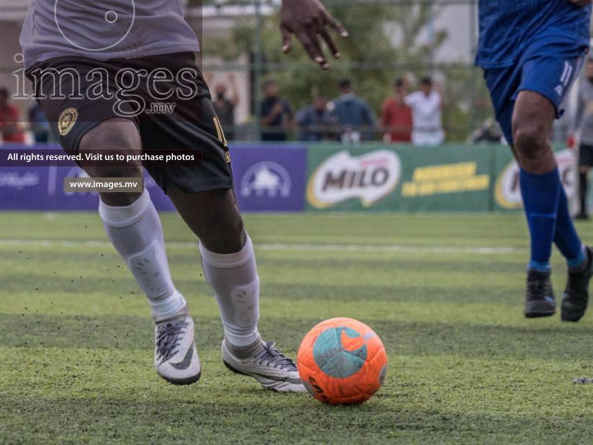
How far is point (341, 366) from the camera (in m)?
4.500
